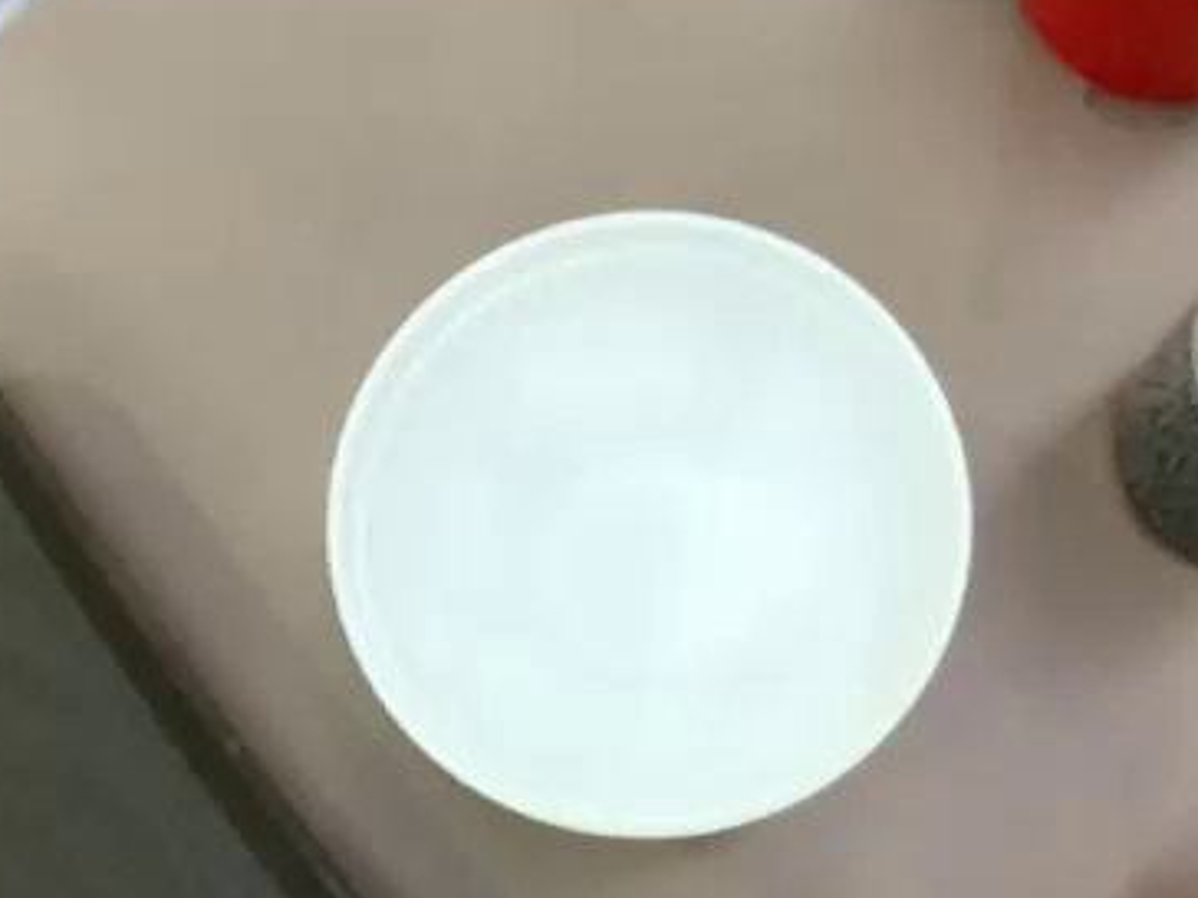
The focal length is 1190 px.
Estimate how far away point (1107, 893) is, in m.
0.216
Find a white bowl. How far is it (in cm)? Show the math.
Pixel: (650, 478)
Opposite edges: (330, 524), (969, 524)
Apparent span = 969 - 330 = 639 px
Physical span ≈ 10.9 cm
Distance from the camera = focal length * physical span / apparent span = 1190 * 10.9 / 639 = 20.3 cm
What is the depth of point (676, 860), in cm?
23.3
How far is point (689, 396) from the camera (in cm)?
20.6
